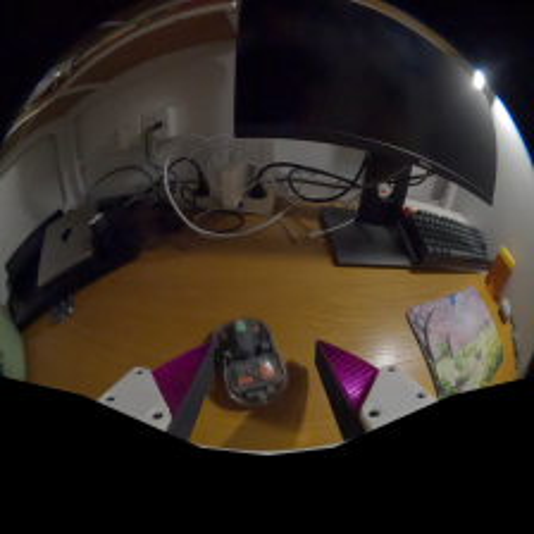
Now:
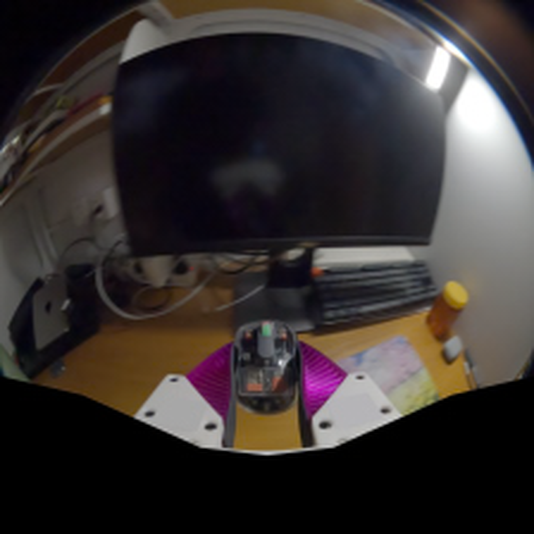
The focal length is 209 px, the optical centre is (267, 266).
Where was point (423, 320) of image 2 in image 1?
[483, 281]
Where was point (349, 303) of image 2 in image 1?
[441, 243]
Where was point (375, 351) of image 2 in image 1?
[461, 296]
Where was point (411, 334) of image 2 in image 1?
[479, 289]
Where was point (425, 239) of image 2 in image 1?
[489, 197]
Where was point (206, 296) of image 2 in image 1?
[289, 223]
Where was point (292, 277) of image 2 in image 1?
[384, 214]
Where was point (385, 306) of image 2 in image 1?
[464, 254]
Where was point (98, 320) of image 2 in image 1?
[140, 244]
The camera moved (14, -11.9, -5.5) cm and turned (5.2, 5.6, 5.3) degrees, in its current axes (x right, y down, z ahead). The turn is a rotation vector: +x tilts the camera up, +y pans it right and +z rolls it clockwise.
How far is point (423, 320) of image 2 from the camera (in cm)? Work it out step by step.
Same point in image 1: (483, 281)
Lens distortion: too large to triangulate
Depth ≈ 39.7 cm
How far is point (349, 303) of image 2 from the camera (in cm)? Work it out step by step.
Same point in image 1: (441, 243)
Lens distortion: too large to triangulate
Depth ≈ 38.3 cm
